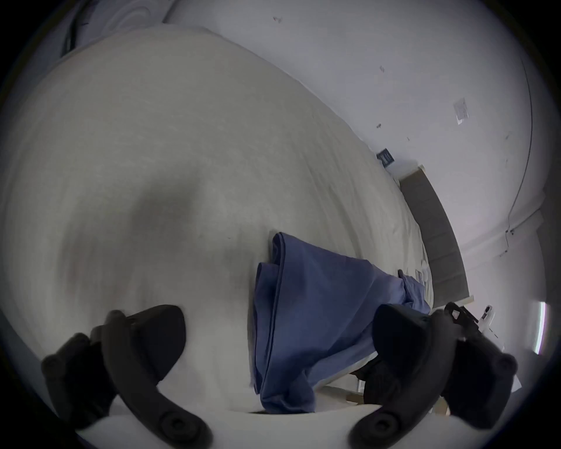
Need depth of the spot at pixel (405, 179) from the camera. Use mm. No need to be exact.
1203 millimetres
Need depth of the spot at pixel (407, 226) from the camera. Use mm. No need to be exact.
738 millimetres
Need depth of the spot at pixel (299, 232) from the camera. Use mm. No need to be exact.
196 millimetres
Need depth of the spot at pixel (297, 177) from the camera. Use mm. No need to be exact.
234 millimetres
Need depth of the spot at pixel (422, 213) from the camera. Use mm. No need to be exact.
989 millimetres
Need depth of the spot at pixel (373, 221) from the camera. Use mm. No need to be exact.
382 millimetres
What's the camera's distance to the spot at pixel (282, 151) (mm)? No need to be exact.
238 millimetres
